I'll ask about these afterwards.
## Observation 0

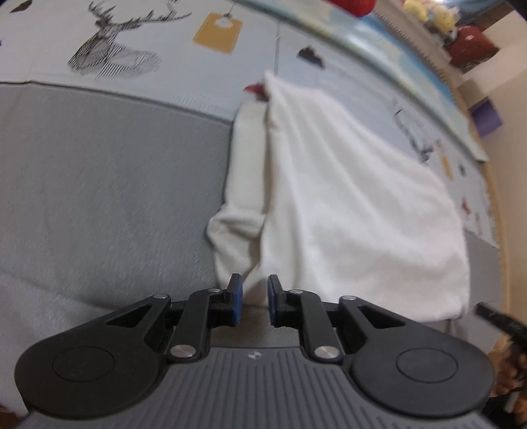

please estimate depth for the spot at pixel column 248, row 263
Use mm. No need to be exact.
186 mm

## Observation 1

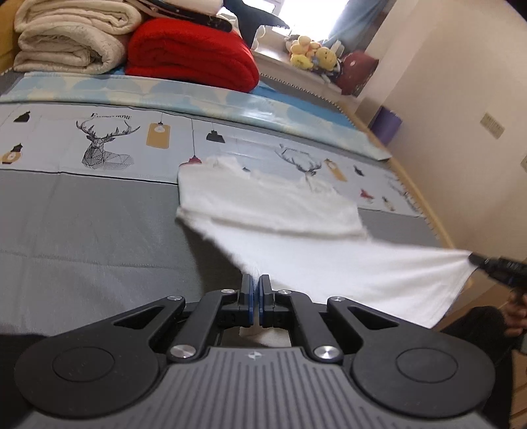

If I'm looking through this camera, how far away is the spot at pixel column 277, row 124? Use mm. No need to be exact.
872 mm

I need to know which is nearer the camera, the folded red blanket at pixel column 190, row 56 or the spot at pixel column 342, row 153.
The folded red blanket at pixel column 190, row 56

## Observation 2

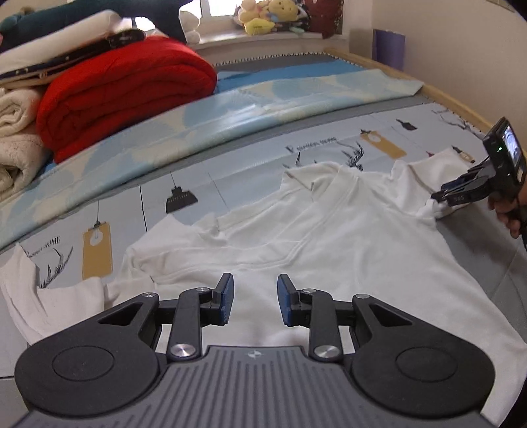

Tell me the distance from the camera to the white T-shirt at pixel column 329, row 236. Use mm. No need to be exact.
324 mm

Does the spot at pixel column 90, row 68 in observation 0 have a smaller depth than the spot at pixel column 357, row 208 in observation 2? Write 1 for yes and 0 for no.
1

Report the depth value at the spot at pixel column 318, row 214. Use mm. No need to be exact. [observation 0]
196 mm

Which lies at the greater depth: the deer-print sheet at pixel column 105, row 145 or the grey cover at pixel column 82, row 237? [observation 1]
The deer-print sheet

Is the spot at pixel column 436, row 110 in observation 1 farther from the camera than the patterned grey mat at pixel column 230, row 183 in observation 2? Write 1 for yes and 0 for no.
1

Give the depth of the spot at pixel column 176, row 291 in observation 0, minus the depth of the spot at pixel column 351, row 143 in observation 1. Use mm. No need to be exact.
-938 mm

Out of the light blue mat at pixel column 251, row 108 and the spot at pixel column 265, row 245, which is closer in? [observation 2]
The spot at pixel column 265, row 245

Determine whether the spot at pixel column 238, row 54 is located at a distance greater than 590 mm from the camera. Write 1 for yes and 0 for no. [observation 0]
0

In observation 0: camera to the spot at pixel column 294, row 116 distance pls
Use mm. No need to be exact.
233 mm

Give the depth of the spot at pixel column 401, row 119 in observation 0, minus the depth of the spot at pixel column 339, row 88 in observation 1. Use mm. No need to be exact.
-1092 mm

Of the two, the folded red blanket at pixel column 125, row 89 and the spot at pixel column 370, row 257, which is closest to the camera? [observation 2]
The spot at pixel column 370, row 257

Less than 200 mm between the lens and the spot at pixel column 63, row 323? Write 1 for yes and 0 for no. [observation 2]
0

